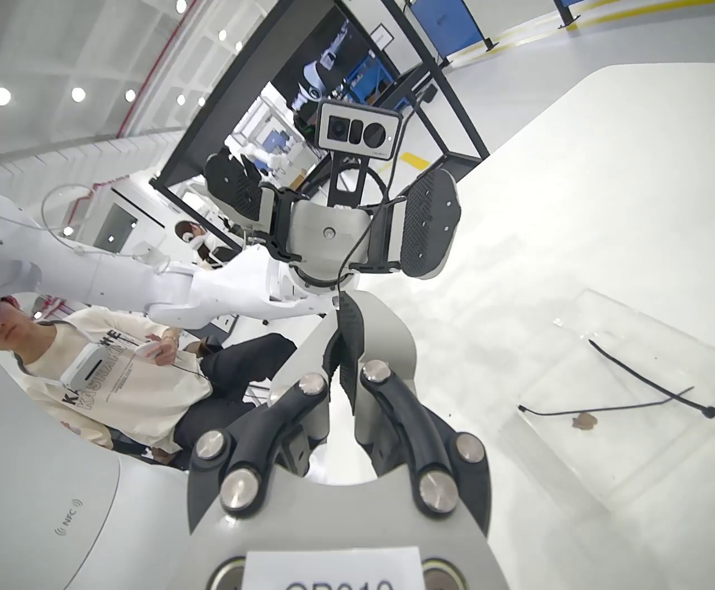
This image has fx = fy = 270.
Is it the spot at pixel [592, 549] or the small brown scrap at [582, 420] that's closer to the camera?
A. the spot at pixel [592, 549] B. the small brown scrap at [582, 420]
A.
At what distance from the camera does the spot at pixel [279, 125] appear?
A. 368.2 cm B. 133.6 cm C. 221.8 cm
A.
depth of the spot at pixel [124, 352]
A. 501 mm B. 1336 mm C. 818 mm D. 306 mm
C.
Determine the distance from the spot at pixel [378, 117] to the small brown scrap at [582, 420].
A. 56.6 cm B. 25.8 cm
B.
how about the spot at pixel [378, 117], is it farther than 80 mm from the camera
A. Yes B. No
A.
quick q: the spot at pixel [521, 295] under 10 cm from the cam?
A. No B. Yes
A.
